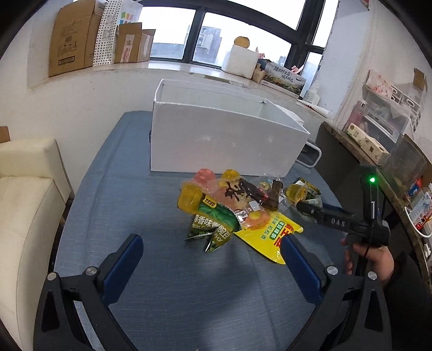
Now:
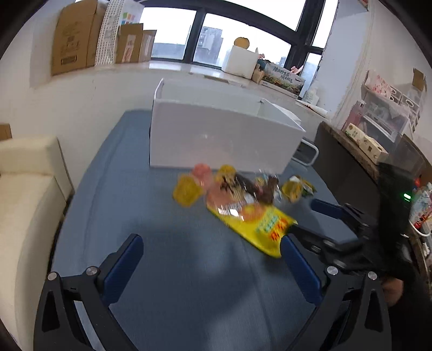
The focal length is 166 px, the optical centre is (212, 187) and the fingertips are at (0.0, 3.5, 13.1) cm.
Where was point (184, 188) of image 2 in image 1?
[187, 194]
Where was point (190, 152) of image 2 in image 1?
[192, 156]
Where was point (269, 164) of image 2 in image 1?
[273, 167]
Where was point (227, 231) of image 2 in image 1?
[232, 238]
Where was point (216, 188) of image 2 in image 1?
[221, 194]
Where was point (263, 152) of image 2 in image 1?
[267, 155]
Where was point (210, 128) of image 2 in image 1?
[212, 130]
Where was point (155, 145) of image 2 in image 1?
[156, 148]
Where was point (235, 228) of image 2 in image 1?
[240, 235]
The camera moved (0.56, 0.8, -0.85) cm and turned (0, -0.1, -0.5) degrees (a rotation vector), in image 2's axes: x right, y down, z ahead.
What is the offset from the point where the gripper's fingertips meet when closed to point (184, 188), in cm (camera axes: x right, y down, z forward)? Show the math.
In image 1: (187, 194)
Lens distortion: small
With the camera's turn undone = (187, 194) rotated by (0, 0.1, 0.5) degrees = (187, 194)
Disparity in y = 194 - 188 = 6 px, too small to triangulate
Estimated depth ≈ 22.2 cm
Right of the camera ≈ -3.9 cm
Down from the camera ≈ 0.2 cm
From the fingertips = (right, down, depth) - fingertips = (-3.9, 0.2, 22.2) - (0.0, 3.5, 13.1) = (-3.9, -3.3, 9.1) cm
Between the fingers? no
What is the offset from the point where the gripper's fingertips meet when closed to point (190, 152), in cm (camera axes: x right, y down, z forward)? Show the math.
In image 1: (192, 156)
Lens distortion: small
With the camera's turn undone = (192, 156) rotated by (0, 0.1, 0.5) degrees = (193, 156)
Disparity in y = 156 - 152 = 4 px, too small to triangulate
Estimated depth ≈ 27.1 cm
Right of the camera = (x - centre x) × depth / focal length = (190 - 212) × 27.1 / 166 = -3.6 cm
Down from the camera = (y - centre y) × depth / focal length = (152 - 187) × 27.1 / 166 = -5.7 cm
From the fingertips = (right, down, depth) - fingertips = (-3.6, -5.7, 27.1) - (0.0, 3.5, 13.1) = (-3.6, -9.2, 14.0) cm
Between the fingers? no
